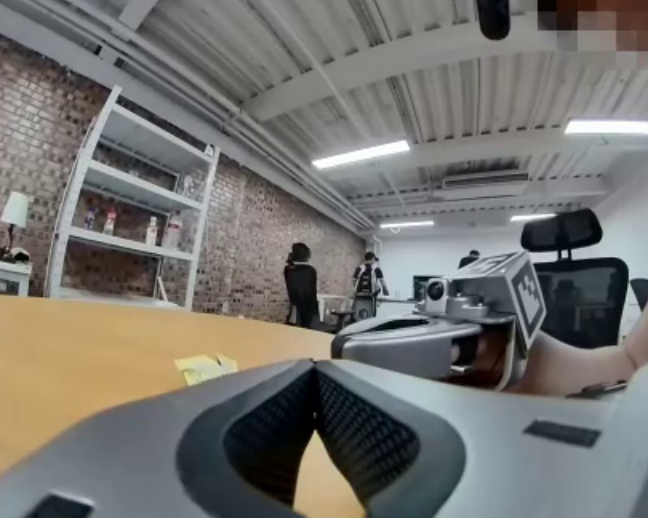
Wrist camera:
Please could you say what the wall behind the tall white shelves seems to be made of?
Brown brick or brick-like tiles

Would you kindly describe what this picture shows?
A gripper is held close to a tabletop with a small crumpled yellow item on it, in a large room with shelves, office chairs, a few people and ceiling lights.

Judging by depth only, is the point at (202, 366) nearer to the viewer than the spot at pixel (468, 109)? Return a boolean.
true

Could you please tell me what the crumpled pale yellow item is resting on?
The crumpled pale yellow item is on the orange-brown table.

